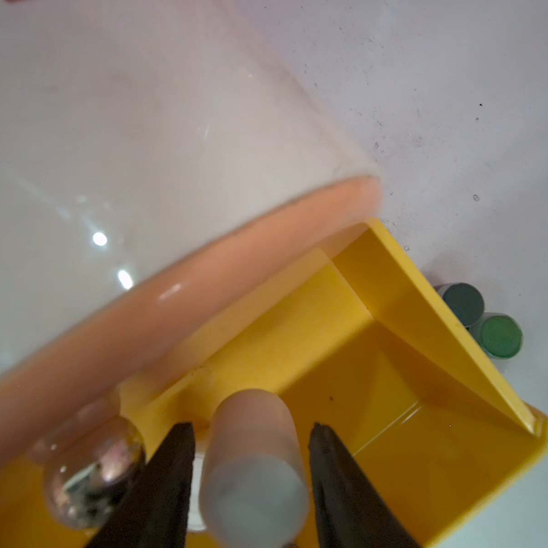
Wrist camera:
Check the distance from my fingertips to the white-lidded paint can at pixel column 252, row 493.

roughly 17 millimetres

